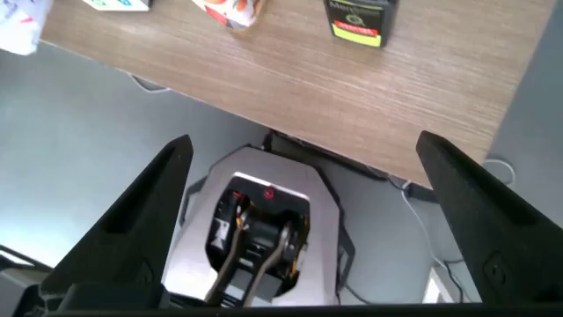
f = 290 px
depth from camera for the point at x=493, y=117
Use cm.
Answer: ~29.5 cm
How much distance lies between the point at x=493, y=117 and the point at x=380, y=224, point to point? Use cm.
Answer: ~73.8 cm
If you measured straight from the point at x=99, y=91 to the point at x=91, y=201 with a ruler, what would you get? Use cm.
Answer: ~50.4 cm
Is it the point at x=20, y=197 or the point at x=348, y=120 that's farther from the camera?
Answer: the point at x=20, y=197
